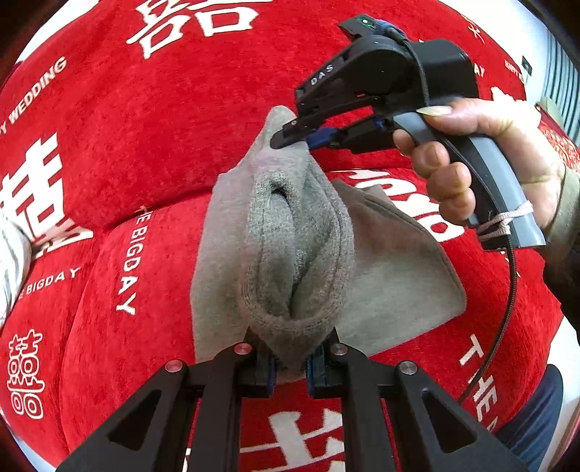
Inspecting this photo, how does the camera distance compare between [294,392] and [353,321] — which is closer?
[294,392]

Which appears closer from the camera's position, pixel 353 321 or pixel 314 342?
pixel 314 342

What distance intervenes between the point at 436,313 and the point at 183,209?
408 mm

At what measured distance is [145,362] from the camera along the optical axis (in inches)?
6.68

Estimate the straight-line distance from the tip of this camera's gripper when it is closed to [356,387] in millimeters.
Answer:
77

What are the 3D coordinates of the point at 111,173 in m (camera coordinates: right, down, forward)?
(-0.307, -0.126, 0.271)

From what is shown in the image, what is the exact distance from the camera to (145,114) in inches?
9.69

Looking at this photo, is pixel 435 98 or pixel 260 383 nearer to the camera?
pixel 260 383

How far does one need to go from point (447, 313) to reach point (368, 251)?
118mm

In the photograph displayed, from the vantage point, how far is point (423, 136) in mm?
111

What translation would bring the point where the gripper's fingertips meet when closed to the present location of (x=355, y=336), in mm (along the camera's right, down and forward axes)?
(57, 46, 56)

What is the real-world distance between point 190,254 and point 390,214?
0.277 meters

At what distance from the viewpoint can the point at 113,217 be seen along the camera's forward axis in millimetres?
335

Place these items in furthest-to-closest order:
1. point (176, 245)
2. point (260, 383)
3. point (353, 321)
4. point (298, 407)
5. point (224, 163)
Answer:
point (224, 163) > point (176, 245) > point (353, 321) > point (298, 407) > point (260, 383)

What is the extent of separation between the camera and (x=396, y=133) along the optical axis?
0.127 m

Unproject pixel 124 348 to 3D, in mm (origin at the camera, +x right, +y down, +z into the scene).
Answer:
(-187, 111, 177)

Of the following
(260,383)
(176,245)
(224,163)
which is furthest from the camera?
(224,163)

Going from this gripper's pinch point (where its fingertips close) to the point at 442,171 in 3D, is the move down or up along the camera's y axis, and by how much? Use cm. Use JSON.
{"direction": "up", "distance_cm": 7.8}

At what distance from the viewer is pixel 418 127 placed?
11.2 centimetres

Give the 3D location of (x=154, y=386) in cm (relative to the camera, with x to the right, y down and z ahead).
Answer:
(-4.4, 4.5, 5.1)

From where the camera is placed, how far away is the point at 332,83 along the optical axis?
0.117 m

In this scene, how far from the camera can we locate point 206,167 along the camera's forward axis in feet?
1.080

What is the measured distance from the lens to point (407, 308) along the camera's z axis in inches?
7.90

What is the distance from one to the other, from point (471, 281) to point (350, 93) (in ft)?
0.874

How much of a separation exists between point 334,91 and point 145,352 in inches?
11.34

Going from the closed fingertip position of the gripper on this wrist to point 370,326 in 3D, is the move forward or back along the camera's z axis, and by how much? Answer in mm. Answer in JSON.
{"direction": "forward", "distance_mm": 61}

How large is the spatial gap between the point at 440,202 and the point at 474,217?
26mm
